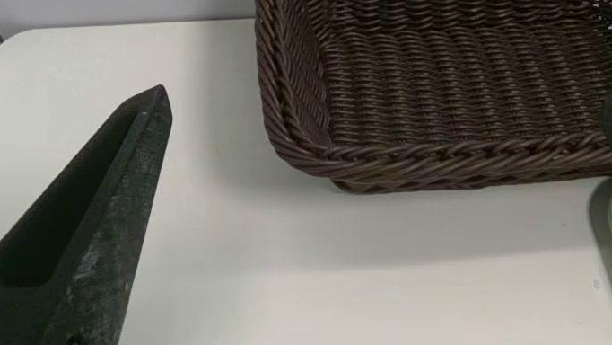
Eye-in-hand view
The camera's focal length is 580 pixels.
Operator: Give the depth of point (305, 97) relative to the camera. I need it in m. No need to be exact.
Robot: 0.35
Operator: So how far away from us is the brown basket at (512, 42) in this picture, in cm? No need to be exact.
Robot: 42
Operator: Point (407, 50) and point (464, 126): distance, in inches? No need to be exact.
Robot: 3
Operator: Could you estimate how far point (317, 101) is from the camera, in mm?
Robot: 383
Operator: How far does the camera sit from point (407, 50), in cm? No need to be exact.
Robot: 42
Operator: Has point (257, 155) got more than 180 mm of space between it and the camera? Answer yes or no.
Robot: Yes.
